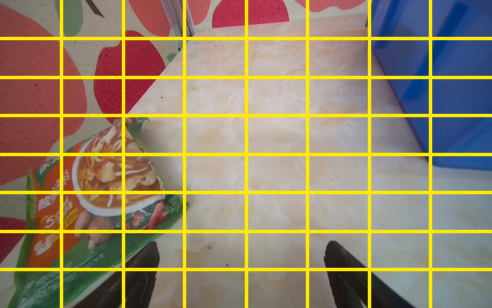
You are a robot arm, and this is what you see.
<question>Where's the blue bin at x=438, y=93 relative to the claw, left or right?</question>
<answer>From the hand's current position, the blue bin at x=438, y=93 is to the right.</answer>
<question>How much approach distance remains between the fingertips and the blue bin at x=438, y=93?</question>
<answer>The fingertips would draw even with the blue bin at x=438, y=93 after a forward move of 6.6 cm.</answer>
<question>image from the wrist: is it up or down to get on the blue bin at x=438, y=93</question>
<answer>In the gripper's camera frame, the direction toward the blue bin at x=438, y=93 is up.</answer>
